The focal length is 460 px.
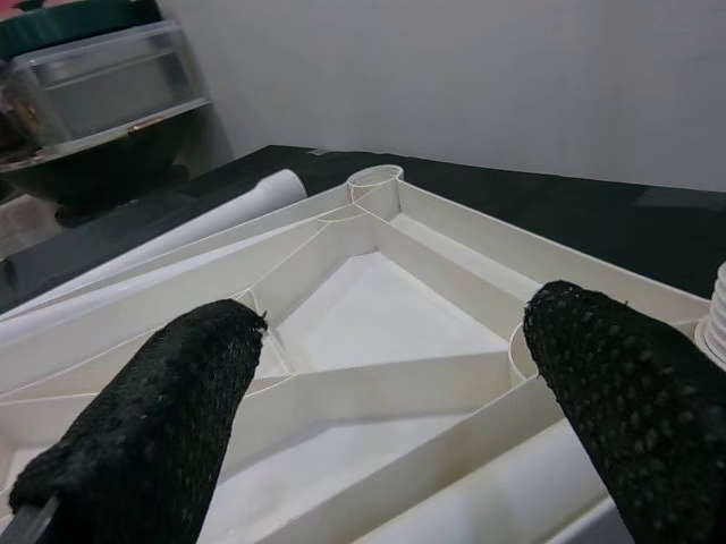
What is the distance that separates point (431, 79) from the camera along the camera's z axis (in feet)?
1.62

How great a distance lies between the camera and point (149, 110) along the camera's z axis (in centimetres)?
79.1

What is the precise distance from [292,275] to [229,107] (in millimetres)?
607

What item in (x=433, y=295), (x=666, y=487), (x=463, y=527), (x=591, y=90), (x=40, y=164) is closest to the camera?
(x=666, y=487)

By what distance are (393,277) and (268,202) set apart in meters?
0.16

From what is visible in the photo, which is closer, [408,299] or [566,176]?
[408,299]

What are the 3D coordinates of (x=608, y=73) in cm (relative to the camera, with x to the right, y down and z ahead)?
(20.4, -16.3, 37.7)

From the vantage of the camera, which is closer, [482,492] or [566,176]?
[482,492]

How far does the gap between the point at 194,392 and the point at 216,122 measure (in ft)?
2.88

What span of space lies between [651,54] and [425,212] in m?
0.21

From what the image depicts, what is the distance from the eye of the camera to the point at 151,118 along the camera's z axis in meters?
0.78

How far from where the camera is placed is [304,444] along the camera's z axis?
8.27 inches

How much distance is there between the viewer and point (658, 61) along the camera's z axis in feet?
1.15

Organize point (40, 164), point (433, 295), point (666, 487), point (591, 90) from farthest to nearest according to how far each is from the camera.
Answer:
point (40, 164)
point (591, 90)
point (433, 295)
point (666, 487)

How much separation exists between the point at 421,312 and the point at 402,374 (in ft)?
0.25

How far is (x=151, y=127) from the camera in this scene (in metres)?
0.78

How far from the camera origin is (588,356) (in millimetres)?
77

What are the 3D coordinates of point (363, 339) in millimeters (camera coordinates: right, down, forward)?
(0, 40, 266)

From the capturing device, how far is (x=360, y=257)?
13.72 inches

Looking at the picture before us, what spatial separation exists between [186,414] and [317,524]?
97 mm

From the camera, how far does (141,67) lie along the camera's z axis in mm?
771

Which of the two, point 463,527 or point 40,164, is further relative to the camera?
point 40,164

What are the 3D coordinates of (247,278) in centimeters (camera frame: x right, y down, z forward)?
(-8.4, 0.6, 33.7)
